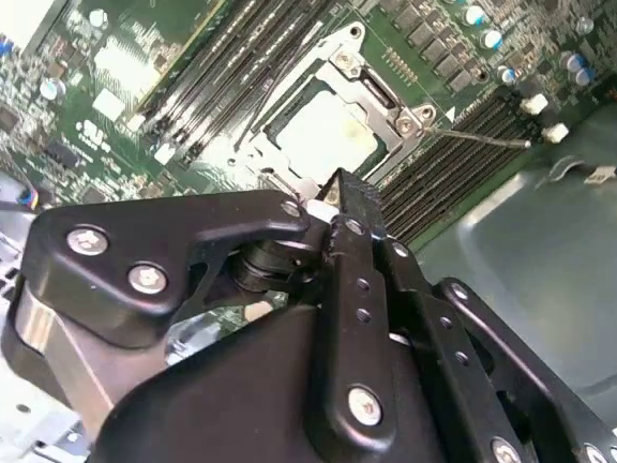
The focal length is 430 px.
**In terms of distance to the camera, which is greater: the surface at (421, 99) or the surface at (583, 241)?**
the surface at (421, 99)

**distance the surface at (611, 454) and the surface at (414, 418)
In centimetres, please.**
4.5 cm

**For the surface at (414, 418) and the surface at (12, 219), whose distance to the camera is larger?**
the surface at (12, 219)

